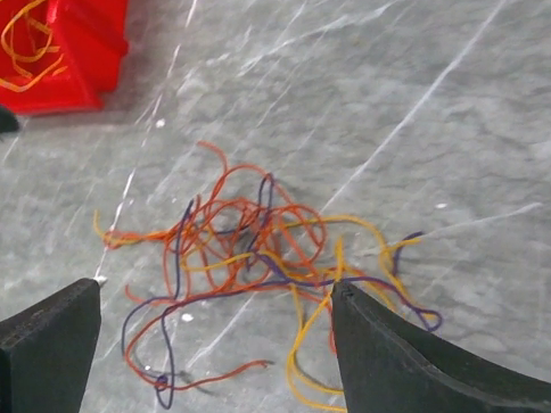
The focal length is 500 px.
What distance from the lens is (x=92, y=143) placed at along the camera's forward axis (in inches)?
15.02

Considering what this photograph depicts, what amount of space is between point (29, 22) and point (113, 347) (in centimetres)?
28.4

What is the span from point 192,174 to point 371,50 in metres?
0.141

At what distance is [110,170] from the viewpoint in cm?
37.0

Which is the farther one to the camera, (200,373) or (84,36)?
(84,36)

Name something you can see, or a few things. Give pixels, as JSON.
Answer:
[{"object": "cables", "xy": [241, 237]}]

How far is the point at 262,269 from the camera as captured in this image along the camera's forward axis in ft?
1.019

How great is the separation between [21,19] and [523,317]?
0.428 meters

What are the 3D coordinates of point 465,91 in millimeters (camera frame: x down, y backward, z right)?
(-64, -290, 105)

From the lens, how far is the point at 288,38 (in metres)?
0.337

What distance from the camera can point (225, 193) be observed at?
331mm

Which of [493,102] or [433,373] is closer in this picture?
[433,373]

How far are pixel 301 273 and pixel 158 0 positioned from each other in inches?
9.57

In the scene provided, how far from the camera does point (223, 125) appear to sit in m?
0.342

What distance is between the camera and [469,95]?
0.947 ft

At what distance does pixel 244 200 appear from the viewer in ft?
1.066

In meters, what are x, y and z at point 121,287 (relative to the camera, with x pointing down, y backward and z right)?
(0.058, -0.346, -0.112)
